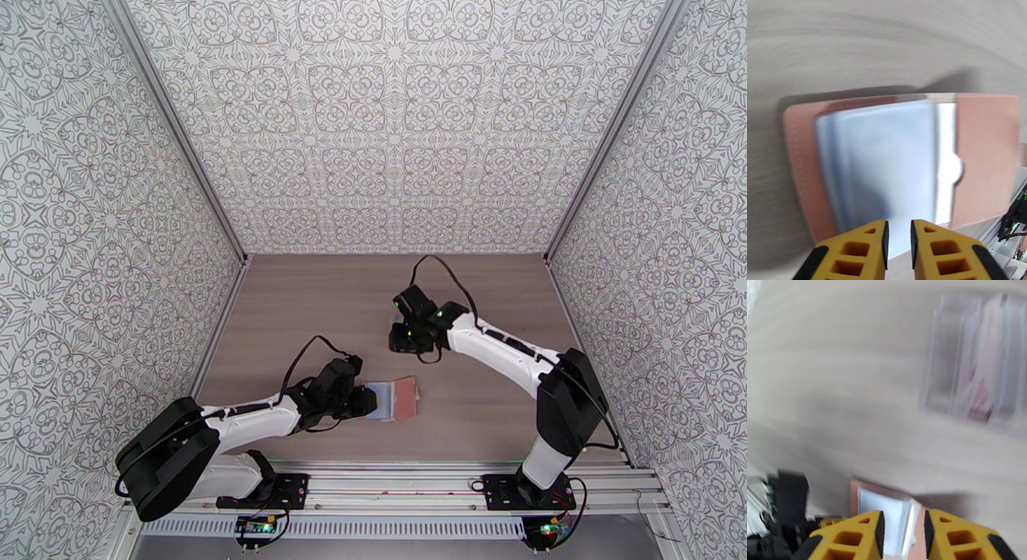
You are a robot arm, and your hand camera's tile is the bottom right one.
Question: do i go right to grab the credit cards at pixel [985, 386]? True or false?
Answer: true

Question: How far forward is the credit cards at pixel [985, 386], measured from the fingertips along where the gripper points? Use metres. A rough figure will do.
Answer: 0.07 metres

